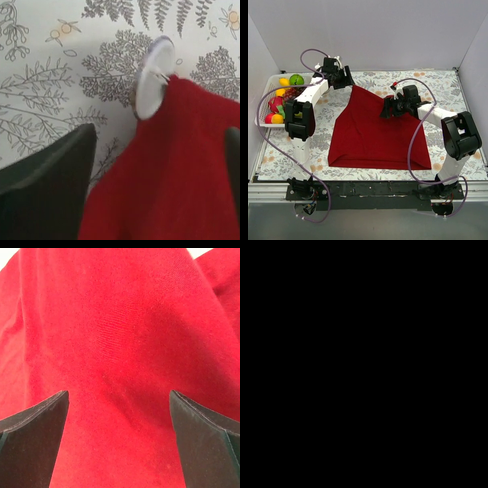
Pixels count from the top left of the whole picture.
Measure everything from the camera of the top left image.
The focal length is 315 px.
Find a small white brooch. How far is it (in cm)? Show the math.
Location: (153, 78)
Opposite edges: (137, 116), (169, 39)
Size in pixels = √((169 - 137)² + (116 - 39)²) = 83 px
Real size ≈ 7.0 cm
Distance from the camera = focal length · real size / size in pixels = 315 · 7.0 / 83 = 26.6 cm
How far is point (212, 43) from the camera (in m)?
0.28
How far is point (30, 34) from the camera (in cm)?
21.4
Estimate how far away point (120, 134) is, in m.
0.25
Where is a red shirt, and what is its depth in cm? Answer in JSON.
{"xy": [175, 212], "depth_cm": 23.9}
